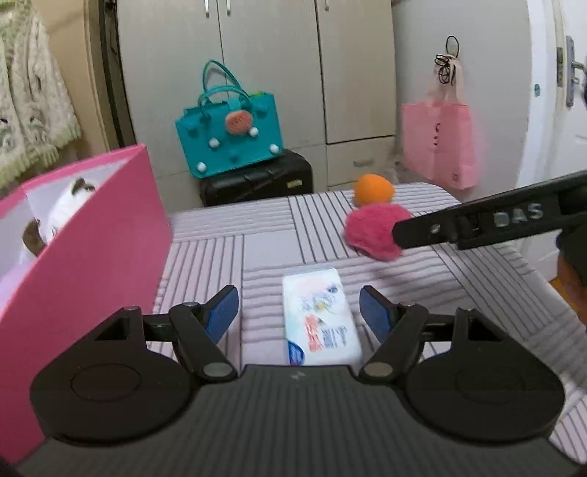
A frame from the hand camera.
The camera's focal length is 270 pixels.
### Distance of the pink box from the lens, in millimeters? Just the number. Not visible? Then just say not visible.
128

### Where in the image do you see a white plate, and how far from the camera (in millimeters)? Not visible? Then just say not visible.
not visible

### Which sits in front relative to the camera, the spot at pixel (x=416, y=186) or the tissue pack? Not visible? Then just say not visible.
tissue pack

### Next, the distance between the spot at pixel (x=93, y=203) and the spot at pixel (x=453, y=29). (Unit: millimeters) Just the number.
1023

